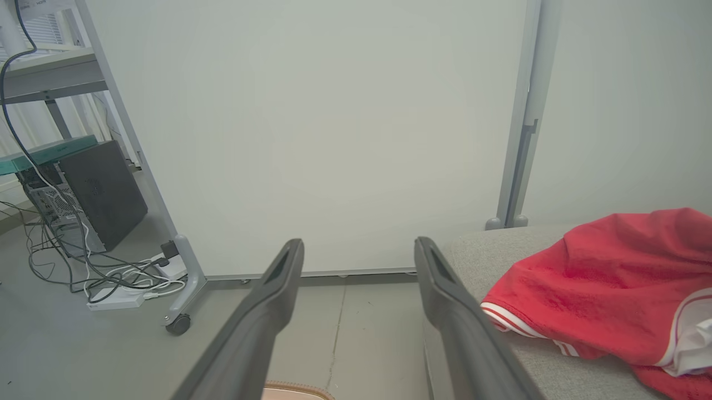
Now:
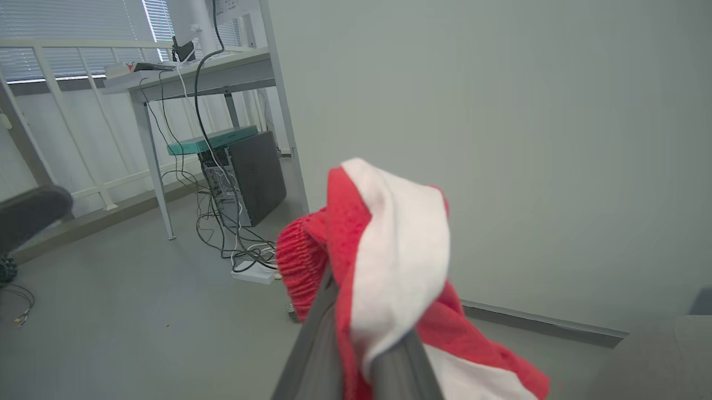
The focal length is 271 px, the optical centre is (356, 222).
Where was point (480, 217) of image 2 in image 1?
[332, 196]
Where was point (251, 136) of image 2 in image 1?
[89, 148]
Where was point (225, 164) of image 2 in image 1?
[57, 183]
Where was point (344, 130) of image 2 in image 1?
[193, 130]
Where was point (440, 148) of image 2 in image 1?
[287, 140]
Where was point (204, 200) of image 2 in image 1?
[35, 231]
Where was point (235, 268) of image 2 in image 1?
[91, 299]
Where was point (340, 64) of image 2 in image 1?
[177, 66]
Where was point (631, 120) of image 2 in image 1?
[415, 110]
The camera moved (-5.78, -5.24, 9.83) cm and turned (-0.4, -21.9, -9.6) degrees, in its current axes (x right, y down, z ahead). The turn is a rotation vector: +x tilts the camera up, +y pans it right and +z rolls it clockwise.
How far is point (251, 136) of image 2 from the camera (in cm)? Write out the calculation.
In image 1: (89, 148)
Lens distortion: too large to triangulate
Depth ≈ 159.3 cm
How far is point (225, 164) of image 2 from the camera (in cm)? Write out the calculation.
In image 1: (57, 183)
Lens distortion: too large to triangulate
Depth ≈ 141.3 cm
